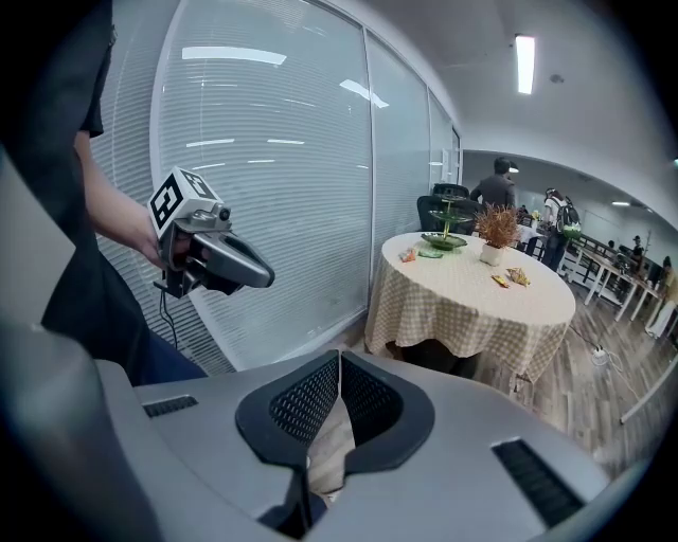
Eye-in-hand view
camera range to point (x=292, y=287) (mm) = 827
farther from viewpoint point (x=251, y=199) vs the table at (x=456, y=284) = point (x=251, y=199)
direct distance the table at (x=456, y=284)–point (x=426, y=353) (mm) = 785
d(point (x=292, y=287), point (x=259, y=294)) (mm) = 182
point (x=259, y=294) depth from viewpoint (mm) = 707
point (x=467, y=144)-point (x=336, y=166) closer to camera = point (x=336, y=166)
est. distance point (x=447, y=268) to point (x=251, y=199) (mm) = 815
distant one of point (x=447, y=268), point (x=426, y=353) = point (x=426, y=353)
